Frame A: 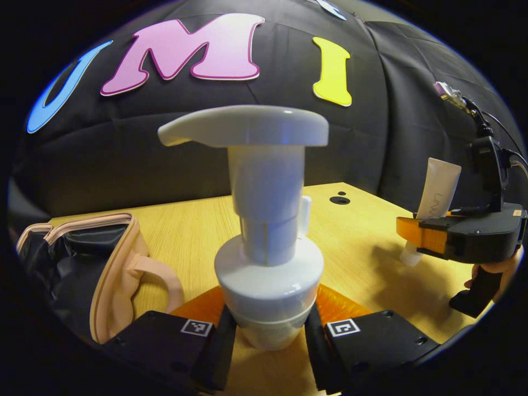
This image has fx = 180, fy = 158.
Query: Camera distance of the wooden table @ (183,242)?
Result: 28 cm.
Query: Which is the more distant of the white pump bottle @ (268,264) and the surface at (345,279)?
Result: The surface at (345,279).
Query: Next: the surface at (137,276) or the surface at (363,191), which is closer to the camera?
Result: The surface at (137,276).
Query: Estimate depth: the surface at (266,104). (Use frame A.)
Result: 36 cm.
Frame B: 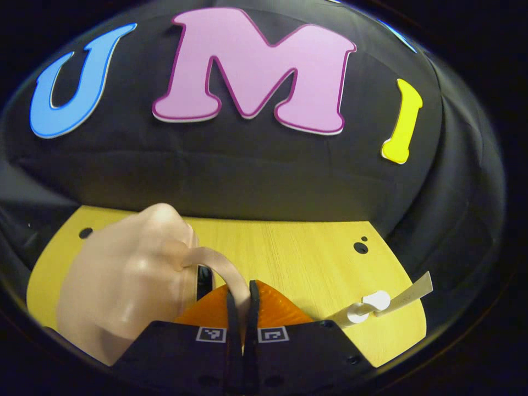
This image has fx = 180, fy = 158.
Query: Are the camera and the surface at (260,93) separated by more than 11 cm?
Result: Yes.
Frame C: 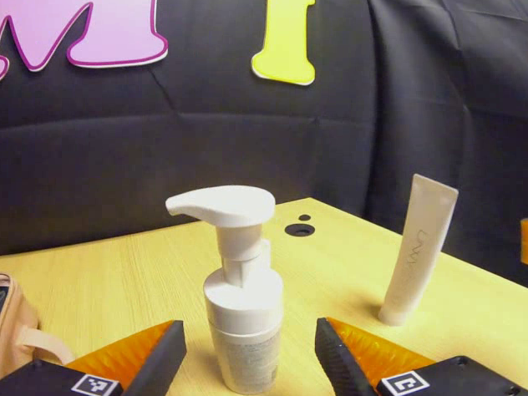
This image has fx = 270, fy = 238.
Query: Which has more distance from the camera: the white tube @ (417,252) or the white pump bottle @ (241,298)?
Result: The white tube.
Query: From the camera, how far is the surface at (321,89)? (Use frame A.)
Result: 38 cm.
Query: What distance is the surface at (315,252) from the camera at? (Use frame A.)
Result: 8 cm.
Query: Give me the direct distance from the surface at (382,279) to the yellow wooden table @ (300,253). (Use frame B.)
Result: 28 cm.
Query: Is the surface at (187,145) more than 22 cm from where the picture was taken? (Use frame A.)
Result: Yes.
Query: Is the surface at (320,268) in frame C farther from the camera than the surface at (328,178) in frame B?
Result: No.
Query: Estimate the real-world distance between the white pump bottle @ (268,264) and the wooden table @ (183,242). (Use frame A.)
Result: 26 cm.
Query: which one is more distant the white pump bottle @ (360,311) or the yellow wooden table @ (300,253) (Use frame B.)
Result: The yellow wooden table.
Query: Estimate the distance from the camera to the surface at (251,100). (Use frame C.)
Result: 45 cm.
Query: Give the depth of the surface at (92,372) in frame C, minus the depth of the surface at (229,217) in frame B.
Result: -43 cm.
